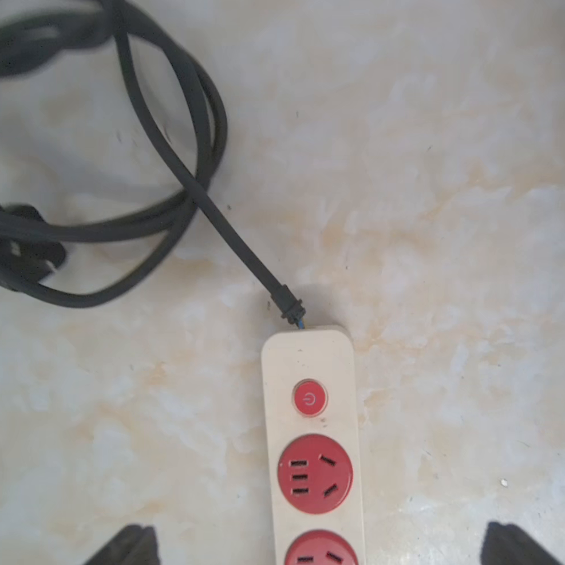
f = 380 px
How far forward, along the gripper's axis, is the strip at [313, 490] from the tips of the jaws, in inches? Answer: Around 2.6 in.
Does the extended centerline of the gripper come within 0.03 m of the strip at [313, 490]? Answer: No.
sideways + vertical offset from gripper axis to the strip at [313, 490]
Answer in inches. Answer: 0.1 in right, then 2.6 in down.
